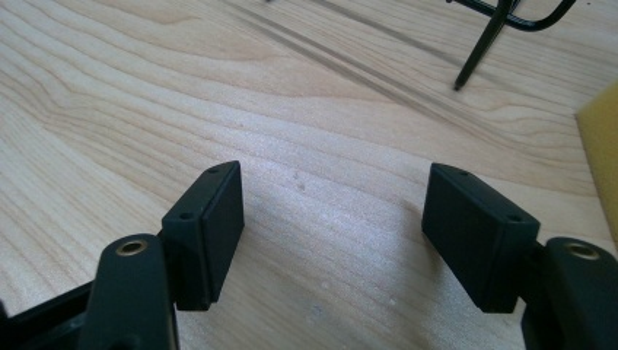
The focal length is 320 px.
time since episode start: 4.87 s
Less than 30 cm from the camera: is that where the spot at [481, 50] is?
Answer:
Yes.
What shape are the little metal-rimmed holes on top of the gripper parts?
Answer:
Round
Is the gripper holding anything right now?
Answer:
No, there's nothing between the fingers.
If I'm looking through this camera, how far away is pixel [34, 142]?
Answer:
Roughly 12.2 cm.
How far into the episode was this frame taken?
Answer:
It was taken 4.87 s after the episode started.
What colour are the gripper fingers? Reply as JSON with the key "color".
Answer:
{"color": "black"}
